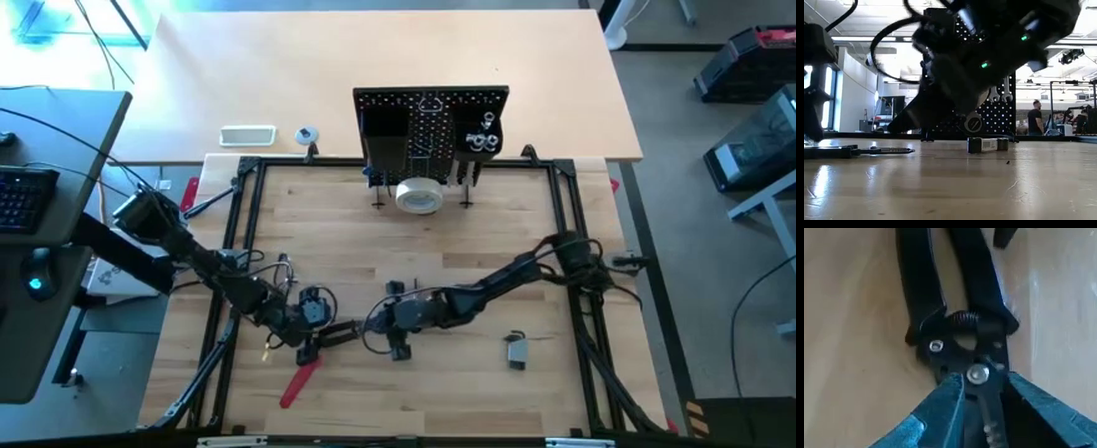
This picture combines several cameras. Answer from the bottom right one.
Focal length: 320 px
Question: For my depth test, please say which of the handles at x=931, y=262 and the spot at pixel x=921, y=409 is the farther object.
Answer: The handles at x=931, y=262 is further away.

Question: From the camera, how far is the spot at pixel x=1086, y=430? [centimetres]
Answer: Approximately 6.6 cm.

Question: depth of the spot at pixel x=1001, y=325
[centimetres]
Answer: Depth: 14.7 cm.

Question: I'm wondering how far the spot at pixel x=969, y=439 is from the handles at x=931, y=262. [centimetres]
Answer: approx 8.7 cm

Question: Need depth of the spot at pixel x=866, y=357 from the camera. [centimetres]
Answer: Its depth is about 13.9 cm.

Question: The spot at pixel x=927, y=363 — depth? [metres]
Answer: About 0.138 m from the camera.

